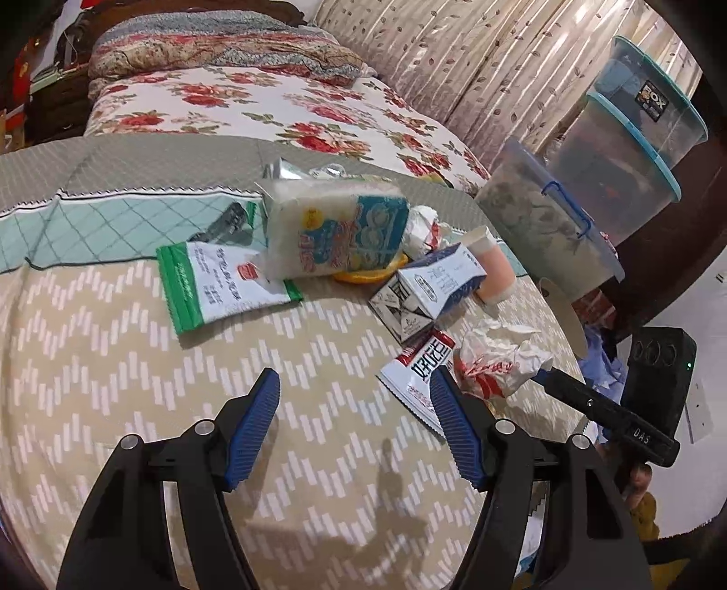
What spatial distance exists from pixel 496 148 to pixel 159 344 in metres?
1.487

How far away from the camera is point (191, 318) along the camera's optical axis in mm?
141

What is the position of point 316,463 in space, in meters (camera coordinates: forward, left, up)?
(0.142, 0.023, -0.092)

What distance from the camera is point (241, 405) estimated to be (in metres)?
0.081

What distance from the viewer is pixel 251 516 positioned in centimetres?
10.7

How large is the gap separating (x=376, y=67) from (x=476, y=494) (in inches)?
77.38

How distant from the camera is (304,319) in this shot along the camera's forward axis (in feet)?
0.640

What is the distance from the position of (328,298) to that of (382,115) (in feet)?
3.710

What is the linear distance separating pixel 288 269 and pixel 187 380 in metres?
0.095

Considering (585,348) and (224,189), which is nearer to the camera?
(224,189)

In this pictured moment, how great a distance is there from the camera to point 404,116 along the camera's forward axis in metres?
1.132

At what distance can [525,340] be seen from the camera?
19.5 cm

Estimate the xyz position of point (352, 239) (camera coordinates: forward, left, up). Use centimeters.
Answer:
(18.7, 0.3, 4.4)

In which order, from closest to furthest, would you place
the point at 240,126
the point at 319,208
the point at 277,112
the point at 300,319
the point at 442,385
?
the point at 442,385 < the point at 319,208 < the point at 300,319 < the point at 240,126 < the point at 277,112

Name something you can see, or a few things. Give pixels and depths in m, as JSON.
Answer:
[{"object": "green packet", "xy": [218, 282], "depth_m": 0.166}, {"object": "carton", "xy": [432, 291], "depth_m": 0.202}, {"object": "rice bag", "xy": [336, 232], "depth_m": 0.177}]

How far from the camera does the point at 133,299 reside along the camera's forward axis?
5.43 inches

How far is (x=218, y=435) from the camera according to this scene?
0.216 feet

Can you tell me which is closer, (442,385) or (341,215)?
(442,385)
